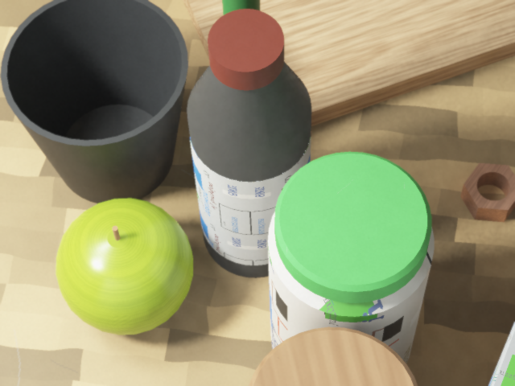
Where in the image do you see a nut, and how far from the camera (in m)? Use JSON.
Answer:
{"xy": [483, 204], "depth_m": 0.629}

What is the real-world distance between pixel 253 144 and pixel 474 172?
16.2 centimetres

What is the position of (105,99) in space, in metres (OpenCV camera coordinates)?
(-0.080, -0.049, 0.668)

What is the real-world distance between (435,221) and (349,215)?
6.01 inches

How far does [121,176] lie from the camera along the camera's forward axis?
61.2 cm

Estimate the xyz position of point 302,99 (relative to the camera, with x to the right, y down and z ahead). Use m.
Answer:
(0.019, -0.039, 0.529)

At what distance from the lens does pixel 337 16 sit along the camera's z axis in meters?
0.685

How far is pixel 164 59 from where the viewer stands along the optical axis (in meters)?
0.624

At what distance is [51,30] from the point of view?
0.617 metres

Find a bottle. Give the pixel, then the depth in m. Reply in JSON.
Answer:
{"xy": [245, 137], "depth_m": 0.518}

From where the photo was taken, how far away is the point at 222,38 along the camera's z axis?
0.495m

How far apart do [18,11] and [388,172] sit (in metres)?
0.290

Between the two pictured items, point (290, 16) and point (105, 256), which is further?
point (290, 16)

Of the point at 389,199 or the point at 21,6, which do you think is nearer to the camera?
the point at 389,199

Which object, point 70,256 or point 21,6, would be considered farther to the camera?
point 21,6

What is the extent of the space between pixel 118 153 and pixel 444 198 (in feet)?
0.566

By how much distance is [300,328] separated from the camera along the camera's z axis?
0.529m

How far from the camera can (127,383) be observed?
60.3 cm

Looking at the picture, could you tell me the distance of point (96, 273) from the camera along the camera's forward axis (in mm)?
569
